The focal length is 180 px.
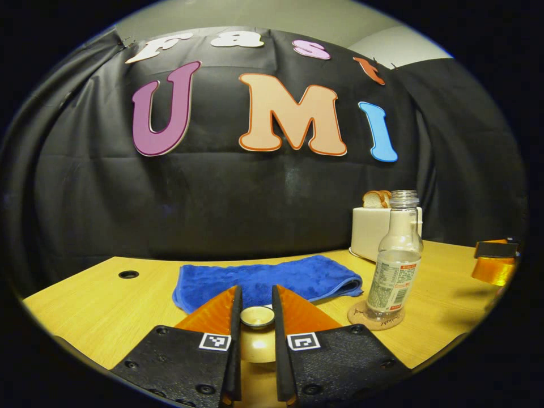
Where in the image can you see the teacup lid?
[256, 317]

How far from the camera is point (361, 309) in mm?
208

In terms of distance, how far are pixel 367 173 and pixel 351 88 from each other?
1.393 ft

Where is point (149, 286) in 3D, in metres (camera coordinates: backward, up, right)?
(-0.269, -0.190, -0.244)

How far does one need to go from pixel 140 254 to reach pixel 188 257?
0.161 metres

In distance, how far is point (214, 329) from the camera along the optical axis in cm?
7.4

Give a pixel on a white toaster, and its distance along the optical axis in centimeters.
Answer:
[371,229], 43.0 centimeters

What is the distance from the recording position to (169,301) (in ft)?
0.750

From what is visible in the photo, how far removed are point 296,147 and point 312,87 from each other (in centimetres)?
29.3

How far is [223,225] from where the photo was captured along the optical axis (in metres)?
0.474

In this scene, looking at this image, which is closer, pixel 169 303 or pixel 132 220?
pixel 169 303

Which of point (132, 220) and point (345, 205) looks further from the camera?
point (345, 205)

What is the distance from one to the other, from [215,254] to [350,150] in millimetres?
566

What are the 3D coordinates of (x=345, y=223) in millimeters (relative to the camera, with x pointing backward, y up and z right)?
(-557, -71, 244)

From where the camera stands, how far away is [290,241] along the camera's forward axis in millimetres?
523

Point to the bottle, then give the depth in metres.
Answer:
(396, 260), 0.158 metres

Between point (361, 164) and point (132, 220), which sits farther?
point (361, 164)

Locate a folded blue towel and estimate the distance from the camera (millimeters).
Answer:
[263, 277], 298 millimeters

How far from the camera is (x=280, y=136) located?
1.569 feet

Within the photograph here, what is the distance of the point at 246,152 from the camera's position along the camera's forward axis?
1.546 ft

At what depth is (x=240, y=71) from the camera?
1.478ft
